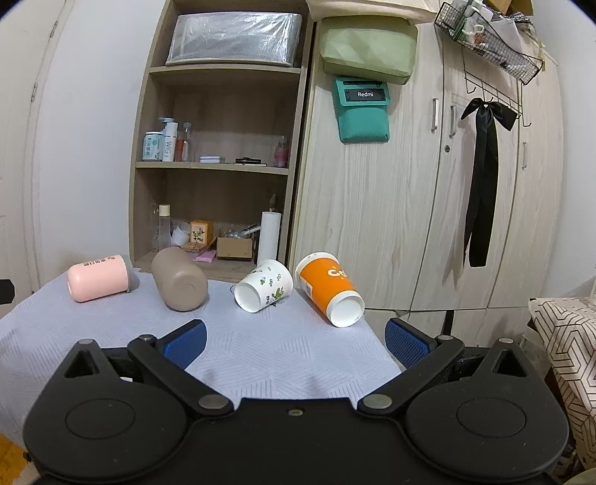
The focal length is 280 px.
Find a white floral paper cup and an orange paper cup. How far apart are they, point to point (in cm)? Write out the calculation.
White floral paper cup: at (262, 284), depth: about 41.7 cm
Orange paper cup: at (327, 289), depth: about 42.9 cm
Difference in the image plane: about 9.9 cm
Depth difference = 42.9 - 41.7 = 1.2 cm
Straight-line distance = sqrt(difference in the image plane^2 + depth difference^2) = sqrt(9.9^2 + 1.2^2) = 10.0 cm
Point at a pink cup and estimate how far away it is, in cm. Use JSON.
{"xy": [98, 278], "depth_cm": 35.2}
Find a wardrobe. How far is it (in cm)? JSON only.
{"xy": [428, 186], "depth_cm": 70.0}
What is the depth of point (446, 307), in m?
0.825
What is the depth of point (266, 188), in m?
1.001
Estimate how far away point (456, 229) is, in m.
0.745
